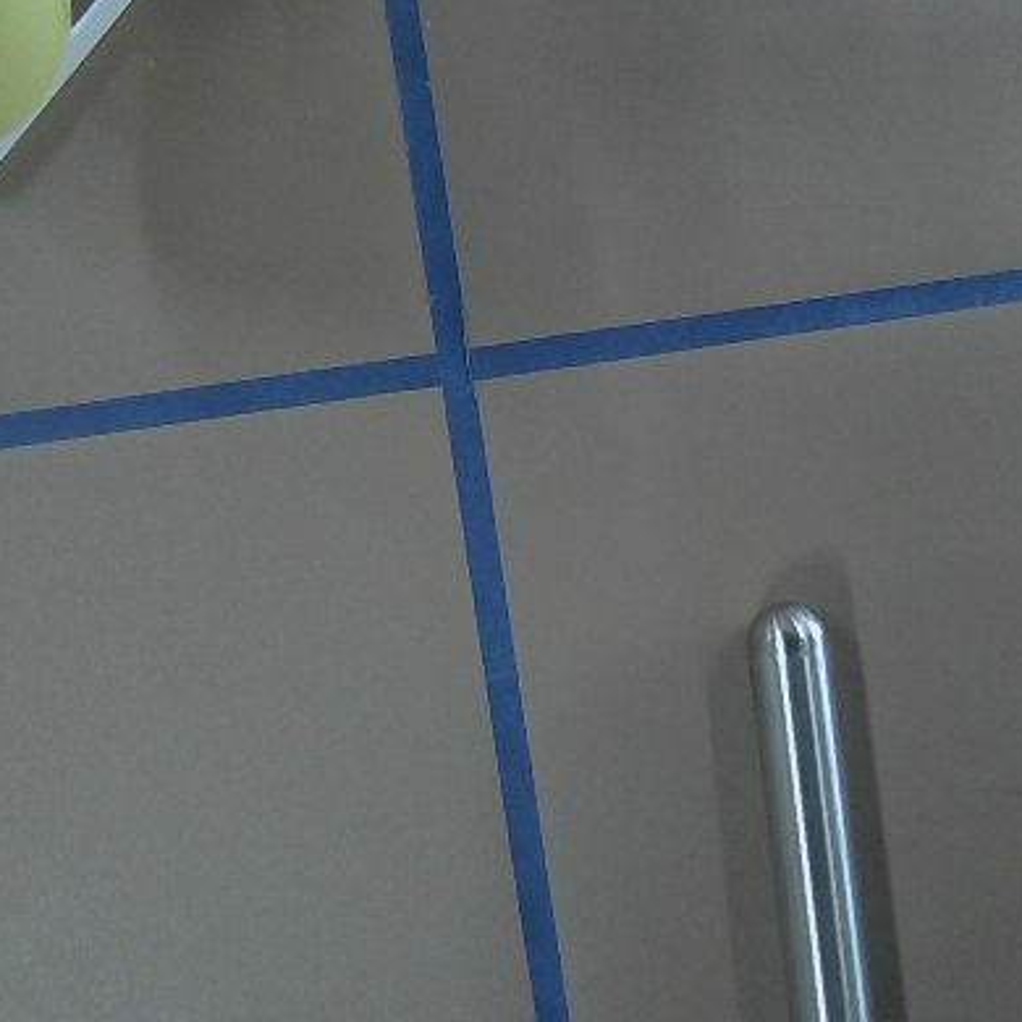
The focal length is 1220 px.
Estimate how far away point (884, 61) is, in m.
0.367
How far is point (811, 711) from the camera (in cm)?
35.6
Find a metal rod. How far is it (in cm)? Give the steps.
Position in the image: (790, 635)
Edges: (772, 819), (847, 810)
Apparent span = sqrt((847 - 772)^2 + (819 - 810)^2) = 76 px
Real span ≈ 2.2 cm
Distance from the camera = focal length * real span / apparent span = 1220 * 2.2 / 76 = 35.3 cm
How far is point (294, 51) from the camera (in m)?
0.355
